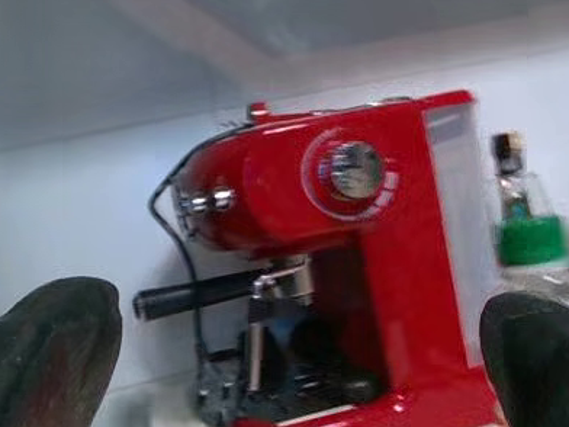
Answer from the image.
Between the spot at (247, 358) and the spot at (22, 394), the one that lies farther from the camera is the spot at (247, 358).
In camera coordinates, the spot at (305, 224) has a depth of 43.9 centimeters.
When the spot at (32, 371) and the spot at (437, 192) are compared by distance to the camera, the closer is the spot at (32, 371).
Looking at the spot at (164, 302) and the spot at (407, 159), what sits nearer the lens is the spot at (407, 159).
The segment joining the spot at (407, 159) and the spot at (247, 358) has a length of 20.8 centimeters.
